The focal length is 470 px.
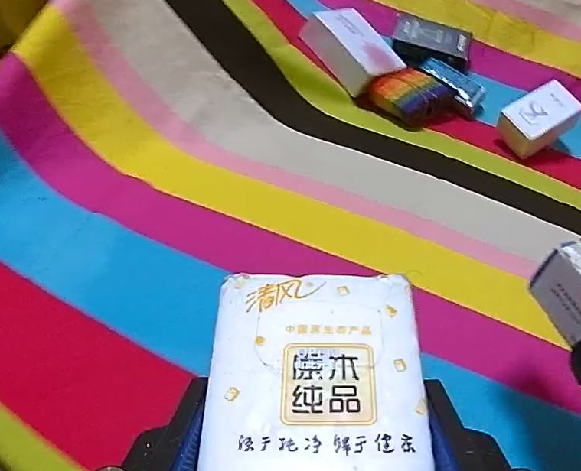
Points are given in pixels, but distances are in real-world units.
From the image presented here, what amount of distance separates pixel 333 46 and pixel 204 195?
8.42 inches

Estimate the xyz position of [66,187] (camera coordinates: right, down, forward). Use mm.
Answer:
(-150, -33, 290)

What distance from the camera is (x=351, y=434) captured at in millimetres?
96

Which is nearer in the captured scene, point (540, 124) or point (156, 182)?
point (156, 182)

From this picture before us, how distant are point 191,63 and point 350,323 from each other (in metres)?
0.303

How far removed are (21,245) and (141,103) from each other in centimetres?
14.1

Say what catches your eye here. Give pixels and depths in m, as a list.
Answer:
- striped tablecloth (138, 164): 0.318 m
- white-and-orange tissue pack (317, 417): 0.100 m

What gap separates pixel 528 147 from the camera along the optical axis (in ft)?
1.286

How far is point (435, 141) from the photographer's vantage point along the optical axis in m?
0.404

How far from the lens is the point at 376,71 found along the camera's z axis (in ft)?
1.362

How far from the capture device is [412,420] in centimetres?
9.8

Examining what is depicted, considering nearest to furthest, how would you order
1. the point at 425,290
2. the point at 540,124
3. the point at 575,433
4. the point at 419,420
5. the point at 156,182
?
the point at 419,420 < the point at 575,433 < the point at 425,290 < the point at 156,182 < the point at 540,124

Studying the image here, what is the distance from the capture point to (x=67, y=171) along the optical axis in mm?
296

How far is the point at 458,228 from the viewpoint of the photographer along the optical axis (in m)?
0.309

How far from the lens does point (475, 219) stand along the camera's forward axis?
0.318 metres

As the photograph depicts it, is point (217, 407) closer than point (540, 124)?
Yes

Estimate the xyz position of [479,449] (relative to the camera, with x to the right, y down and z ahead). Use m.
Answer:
(0.040, 0.045, 0.087)

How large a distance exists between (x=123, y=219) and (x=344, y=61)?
258 millimetres
